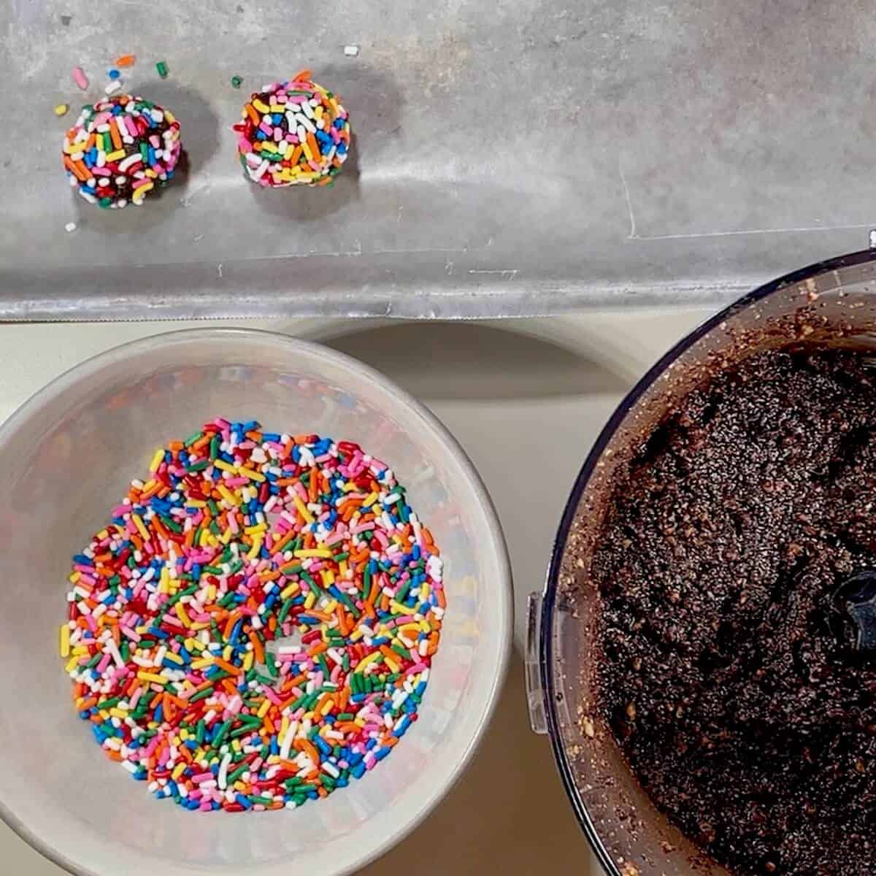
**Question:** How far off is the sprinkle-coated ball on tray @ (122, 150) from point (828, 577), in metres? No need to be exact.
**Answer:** about 0.20 m

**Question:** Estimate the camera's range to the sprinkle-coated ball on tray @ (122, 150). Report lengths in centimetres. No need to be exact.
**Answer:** about 44 cm

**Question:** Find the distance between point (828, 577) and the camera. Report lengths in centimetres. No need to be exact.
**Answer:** about 39 cm

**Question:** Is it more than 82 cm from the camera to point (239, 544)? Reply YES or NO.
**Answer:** NO

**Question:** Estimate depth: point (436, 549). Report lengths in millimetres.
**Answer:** about 438 mm

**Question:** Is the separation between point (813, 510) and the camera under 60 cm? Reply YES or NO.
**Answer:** YES

